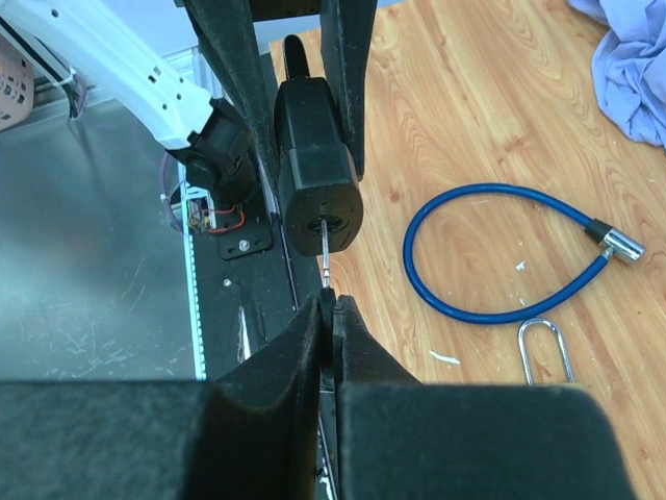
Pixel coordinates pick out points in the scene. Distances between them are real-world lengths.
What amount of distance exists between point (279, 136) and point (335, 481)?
0.126 m

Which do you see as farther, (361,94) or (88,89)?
(88,89)

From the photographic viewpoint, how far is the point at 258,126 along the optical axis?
163 mm

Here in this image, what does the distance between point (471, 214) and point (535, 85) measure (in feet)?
0.713

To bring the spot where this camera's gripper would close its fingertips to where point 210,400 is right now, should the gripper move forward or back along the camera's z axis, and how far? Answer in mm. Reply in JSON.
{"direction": "back", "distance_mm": 111}

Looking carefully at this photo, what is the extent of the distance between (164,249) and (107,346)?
13.8 centimetres

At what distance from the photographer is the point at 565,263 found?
49.3 cm

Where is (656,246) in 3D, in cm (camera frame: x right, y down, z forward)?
(36.0, -0.4, 47.9)

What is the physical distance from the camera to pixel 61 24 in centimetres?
37.4

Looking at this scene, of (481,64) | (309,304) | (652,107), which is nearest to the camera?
(309,304)

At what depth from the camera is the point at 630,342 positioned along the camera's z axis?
447mm

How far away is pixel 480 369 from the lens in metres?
0.466

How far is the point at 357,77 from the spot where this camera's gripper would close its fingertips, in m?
0.081

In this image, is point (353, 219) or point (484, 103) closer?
point (353, 219)

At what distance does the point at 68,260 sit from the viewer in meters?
0.629

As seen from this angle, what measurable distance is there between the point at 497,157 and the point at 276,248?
1.003 ft

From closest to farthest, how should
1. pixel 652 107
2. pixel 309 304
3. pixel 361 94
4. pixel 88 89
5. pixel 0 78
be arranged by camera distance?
pixel 309 304 → pixel 361 94 → pixel 652 107 → pixel 0 78 → pixel 88 89

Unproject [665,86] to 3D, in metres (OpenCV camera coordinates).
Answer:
(0.380, -0.186, 0.490)

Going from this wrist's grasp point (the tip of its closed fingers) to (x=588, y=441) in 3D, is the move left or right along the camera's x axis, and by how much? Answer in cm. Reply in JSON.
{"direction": "right", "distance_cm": 1.8}

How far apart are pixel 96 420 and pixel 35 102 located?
925mm

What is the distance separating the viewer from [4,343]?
595mm

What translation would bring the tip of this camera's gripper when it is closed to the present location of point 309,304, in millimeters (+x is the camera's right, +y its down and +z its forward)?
(-7, -2, -15)

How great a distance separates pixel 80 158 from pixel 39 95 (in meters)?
0.182

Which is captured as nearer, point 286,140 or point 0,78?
point 286,140

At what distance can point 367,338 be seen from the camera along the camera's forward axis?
0.105m

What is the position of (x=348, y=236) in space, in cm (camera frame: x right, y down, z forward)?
(0.6, -0.5, 17.4)

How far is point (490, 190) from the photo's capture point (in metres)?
0.540
